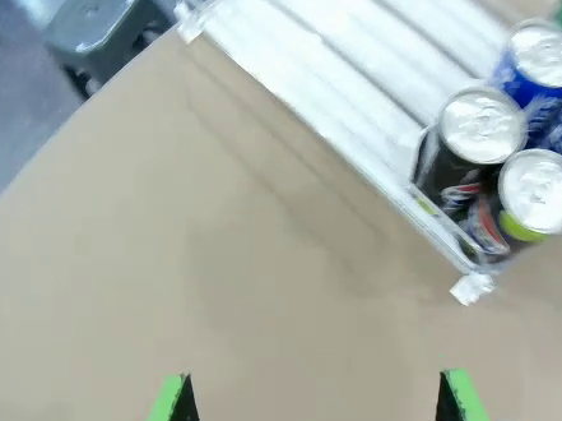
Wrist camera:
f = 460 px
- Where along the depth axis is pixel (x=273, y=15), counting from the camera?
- Depth: 430 millimeters.
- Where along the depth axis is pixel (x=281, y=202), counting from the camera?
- Depth: 384 millimeters.
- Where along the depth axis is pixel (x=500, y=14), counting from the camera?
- Depth: 405 millimeters.
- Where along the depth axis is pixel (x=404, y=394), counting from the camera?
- Depth: 331 millimeters.
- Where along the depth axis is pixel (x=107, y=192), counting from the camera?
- Depth: 409 millimeters.
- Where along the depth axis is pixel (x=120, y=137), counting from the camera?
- Depth: 422 millimeters.
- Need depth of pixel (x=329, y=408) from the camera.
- Somewhere near 336 millimeters.
